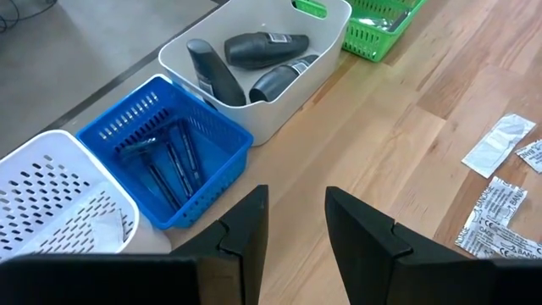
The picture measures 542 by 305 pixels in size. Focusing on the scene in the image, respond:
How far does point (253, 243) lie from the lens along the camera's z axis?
72mm

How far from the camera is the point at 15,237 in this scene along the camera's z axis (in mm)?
265

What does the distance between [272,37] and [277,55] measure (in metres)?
0.02

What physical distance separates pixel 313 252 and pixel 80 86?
76.80 inches

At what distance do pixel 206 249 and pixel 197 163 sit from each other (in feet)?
0.84

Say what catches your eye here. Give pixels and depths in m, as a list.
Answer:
- blue razor basket [203,135]: 0.325 m

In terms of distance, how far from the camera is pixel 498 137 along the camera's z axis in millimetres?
293

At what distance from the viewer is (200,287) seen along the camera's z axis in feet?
0.12

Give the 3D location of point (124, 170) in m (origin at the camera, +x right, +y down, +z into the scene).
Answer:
(-0.164, 0.018, 0.301)

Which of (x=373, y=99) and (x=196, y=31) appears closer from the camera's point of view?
(x=196, y=31)

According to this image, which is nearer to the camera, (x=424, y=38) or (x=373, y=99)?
(x=373, y=99)

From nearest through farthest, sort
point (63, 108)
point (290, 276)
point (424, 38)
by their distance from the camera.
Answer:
1. point (290, 276)
2. point (424, 38)
3. point (63, 108)

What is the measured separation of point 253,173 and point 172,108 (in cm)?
13.4

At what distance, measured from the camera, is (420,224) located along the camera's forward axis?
0.840ft

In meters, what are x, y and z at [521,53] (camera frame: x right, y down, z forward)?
(0.324, -0.132, 0.354)

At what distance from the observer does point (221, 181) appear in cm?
26.3

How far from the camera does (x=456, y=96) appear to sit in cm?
32.9

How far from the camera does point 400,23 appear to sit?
1.149 ft
